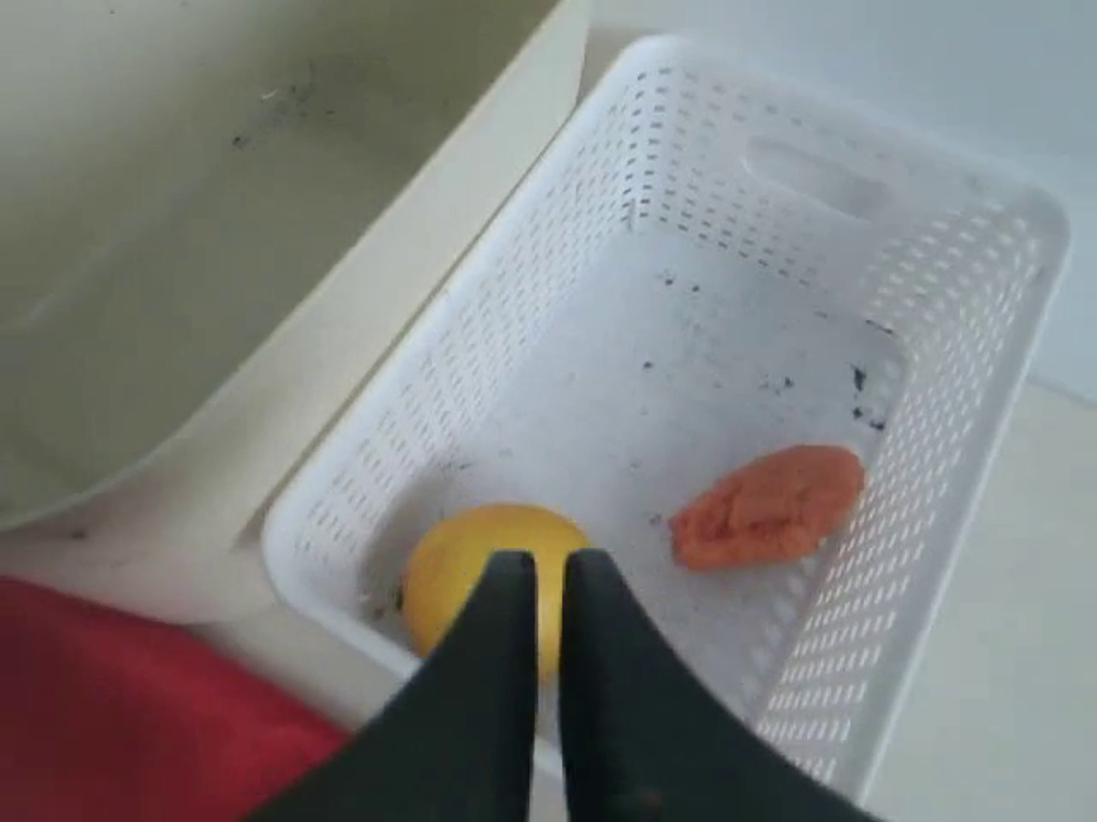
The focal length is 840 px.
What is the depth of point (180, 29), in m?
0.320
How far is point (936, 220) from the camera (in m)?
0.273
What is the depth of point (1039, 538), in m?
0.294
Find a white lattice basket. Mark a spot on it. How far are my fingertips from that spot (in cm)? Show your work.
Where the fingertips would meet: pixel (540, 601), depth ≈ 12.0 cm
White lattice basket: pixel (499, 341), depth ≈ 28.1 cm
Forward = object depth - fingertip depth = 28.1 - 12.0 = 16.1 cm
Right of the fingertips ≈ -1.4 cm
Down from the fingertips ≈ -4.4 cm
Straight-line distance = sqrt(forward^2 + right^2 + down^2) = sqrt(16.1^2 + (-1.4)^2 + (-4.4)^2) = 16.7 cm
